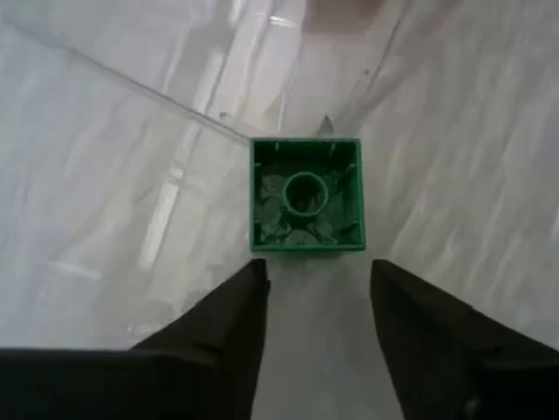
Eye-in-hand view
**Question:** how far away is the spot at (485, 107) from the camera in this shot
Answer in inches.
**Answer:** roughly 5.6 in

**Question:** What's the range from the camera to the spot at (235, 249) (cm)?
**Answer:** roughly 12.6 cm

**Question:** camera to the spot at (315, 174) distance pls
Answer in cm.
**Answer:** roughly 11.7 cm

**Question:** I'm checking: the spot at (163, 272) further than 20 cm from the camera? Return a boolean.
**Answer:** false

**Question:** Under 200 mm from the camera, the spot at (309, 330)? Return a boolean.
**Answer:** true

